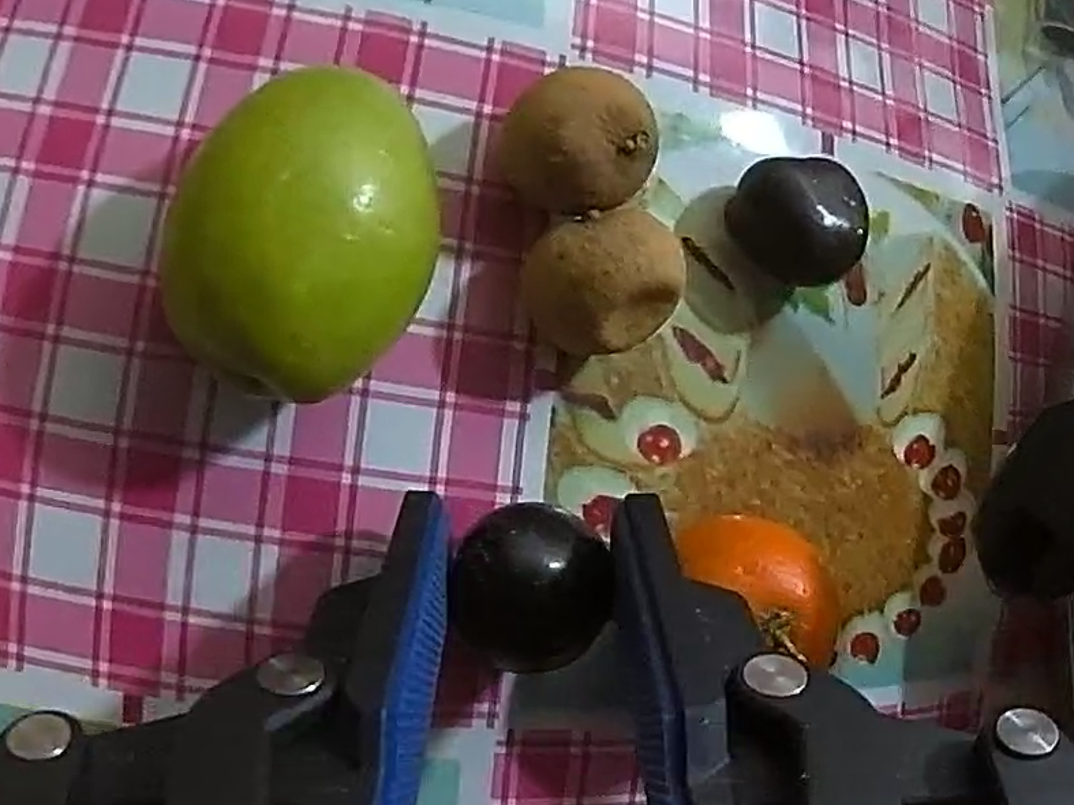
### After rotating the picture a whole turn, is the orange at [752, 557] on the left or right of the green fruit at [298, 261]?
Right

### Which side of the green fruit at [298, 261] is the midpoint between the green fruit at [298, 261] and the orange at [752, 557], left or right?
Right

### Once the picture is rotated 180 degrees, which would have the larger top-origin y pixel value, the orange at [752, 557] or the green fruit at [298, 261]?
The green fruit

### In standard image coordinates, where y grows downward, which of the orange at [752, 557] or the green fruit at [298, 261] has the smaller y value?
The green fruit

